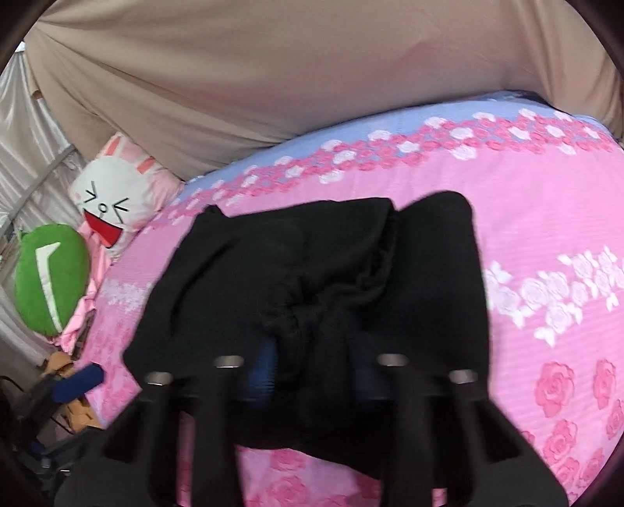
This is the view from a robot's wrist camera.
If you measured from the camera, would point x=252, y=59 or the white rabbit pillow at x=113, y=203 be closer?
Point x=252, y=59, by the look of it.
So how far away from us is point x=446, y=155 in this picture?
270 mm.
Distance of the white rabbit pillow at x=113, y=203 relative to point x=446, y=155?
Around 837 mm.
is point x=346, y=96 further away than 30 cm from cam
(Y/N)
Y
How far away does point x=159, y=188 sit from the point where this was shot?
The camera is 636 mm from point x=159, y=188.
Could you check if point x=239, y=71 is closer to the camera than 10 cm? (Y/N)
N
